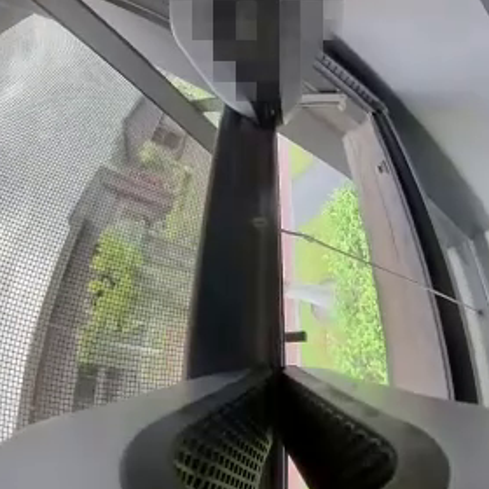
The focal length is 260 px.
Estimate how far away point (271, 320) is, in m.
0.113
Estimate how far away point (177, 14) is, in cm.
11.0
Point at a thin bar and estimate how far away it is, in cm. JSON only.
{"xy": [234, 248], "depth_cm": 11.9}
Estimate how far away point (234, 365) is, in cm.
10.3
